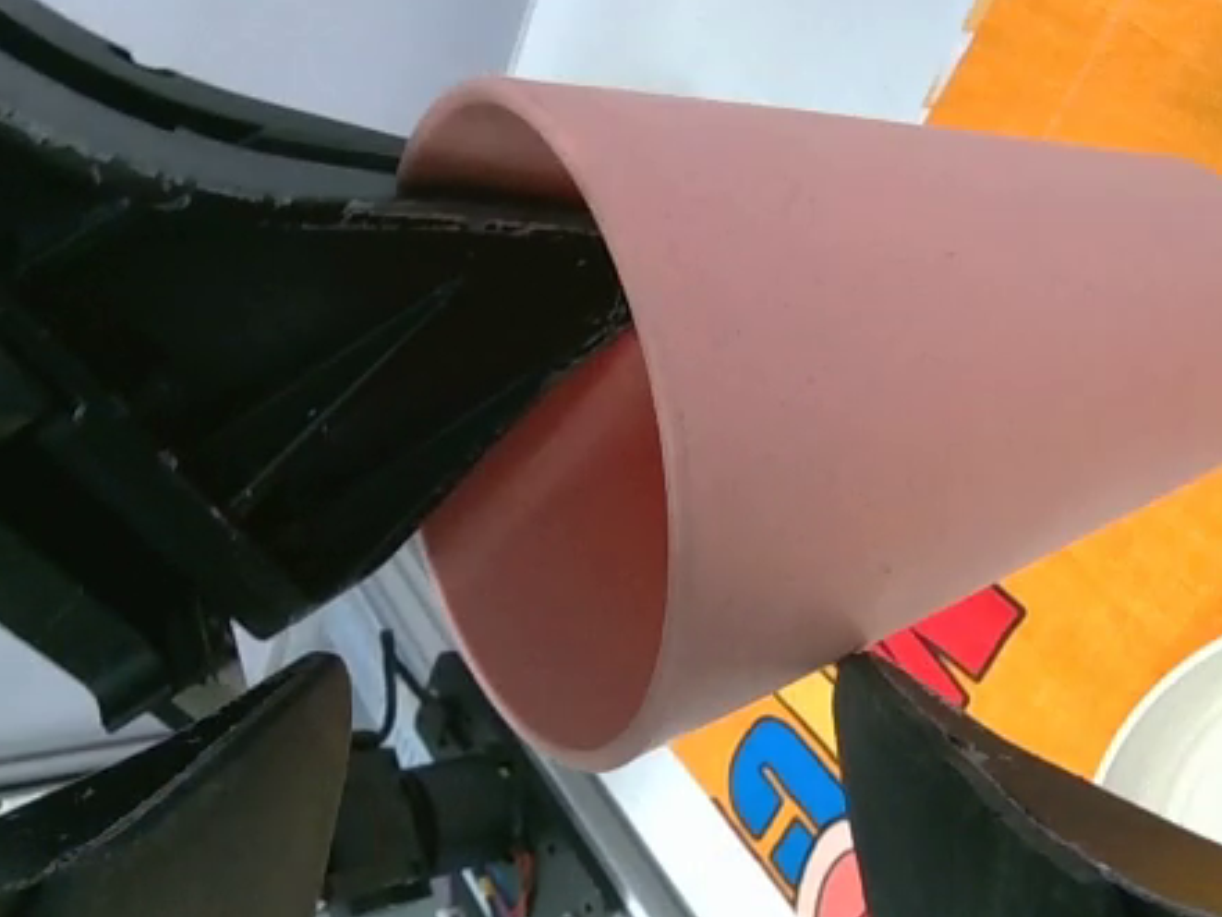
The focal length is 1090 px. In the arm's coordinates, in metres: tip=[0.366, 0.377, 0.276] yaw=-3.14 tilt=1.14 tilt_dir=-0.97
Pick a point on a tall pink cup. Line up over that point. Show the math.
Tall pink cup: pixel (924, 353)
Spot straight below the gripper: (628, 659)
Gap right in the image ≈ 0.045 m
Gap up in the image ≈ 0.040 m
Image right, in the arm's axes = (cos(yaw), sin(yaw)) = (cos(-3.14), sin(-3.14)) = (-1.000, -0.002)
Image up, in the arm's axes = (-sin(yaw), cos(yaw)) = (0.002, -1.000)
Move = gap right · image right + gap up · image up = 0.045 · (-1.000, -0.002) + 0.040 · (0.002, -1.000) = (-0.045, -0.040) m
New position = tip + move = (0.366, 0.377) + (-0.045, -0.040) = (0.321, 0.337) m
Length of the move = √((-0.045)² + (-0.040)²) = 0.060 m
Lined up already (within 0.02 m)? 0.060 ≥ 0.02, so no
